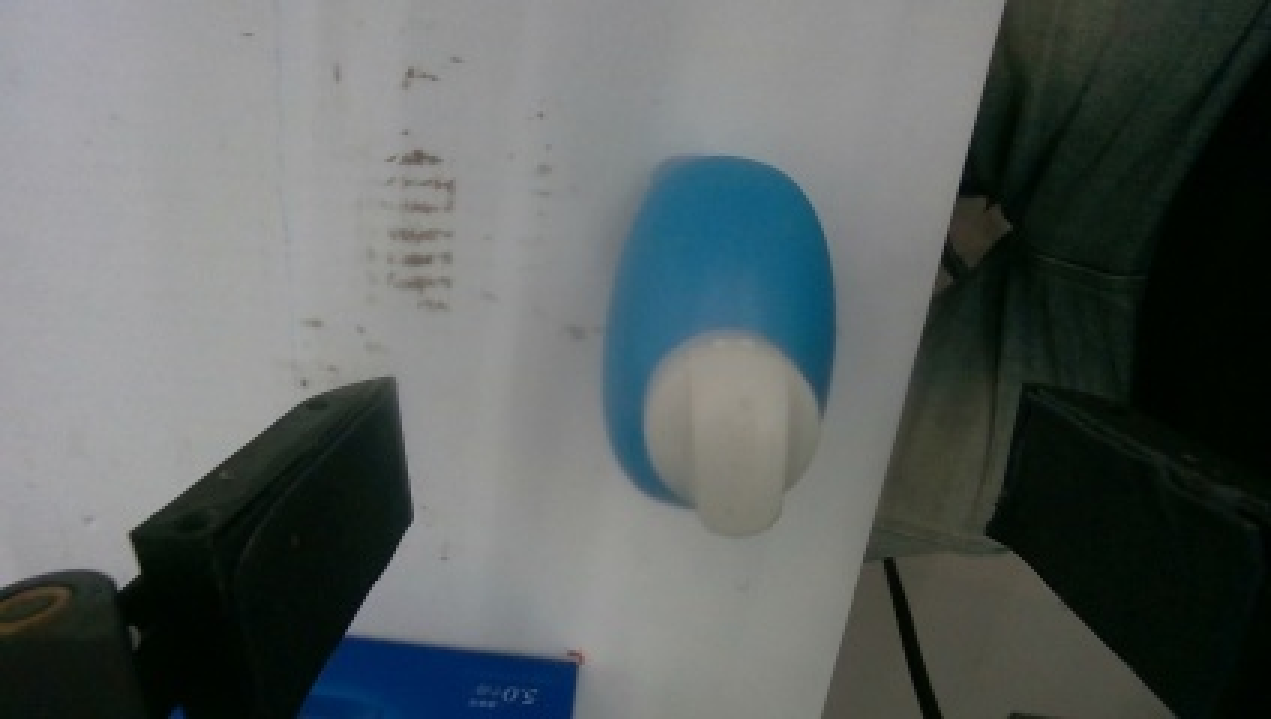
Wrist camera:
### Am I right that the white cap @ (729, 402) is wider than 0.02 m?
Yes.

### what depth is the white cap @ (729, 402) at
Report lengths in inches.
It's roughly 4.5 in from the lens.

